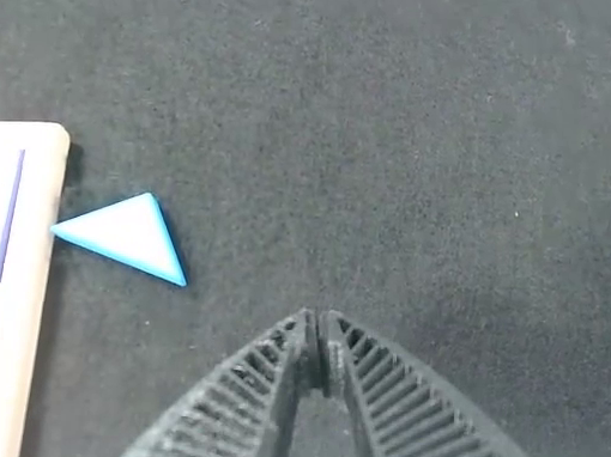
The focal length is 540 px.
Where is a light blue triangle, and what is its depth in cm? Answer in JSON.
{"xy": [126, 235], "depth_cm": 18.0}
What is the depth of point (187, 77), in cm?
20.9
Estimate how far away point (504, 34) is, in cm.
22.6
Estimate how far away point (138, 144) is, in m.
0.20
